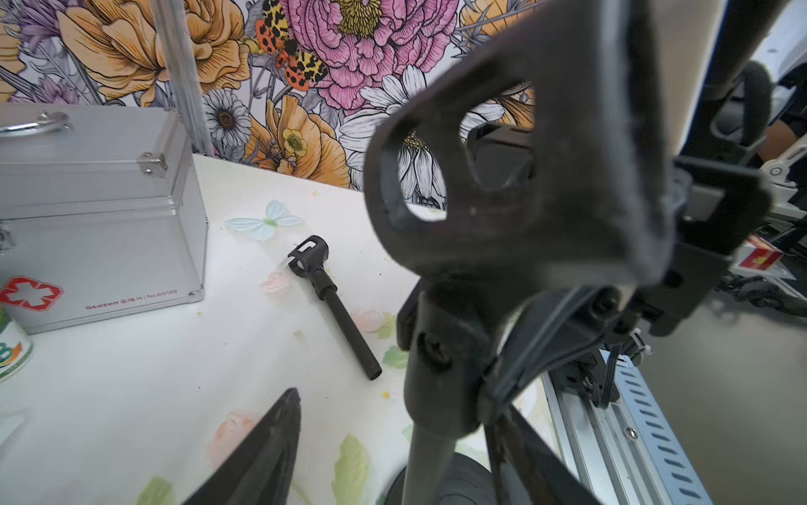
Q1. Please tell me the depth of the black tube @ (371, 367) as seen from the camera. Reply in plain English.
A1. The depth of the black tube @ (371, 367) is 29.2 cm.

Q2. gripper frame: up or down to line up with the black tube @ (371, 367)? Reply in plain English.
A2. To aim directly at the black tube @ (371, 367), the end effector must shift, in its own frame, down.

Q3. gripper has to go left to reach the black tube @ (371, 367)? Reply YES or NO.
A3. YES

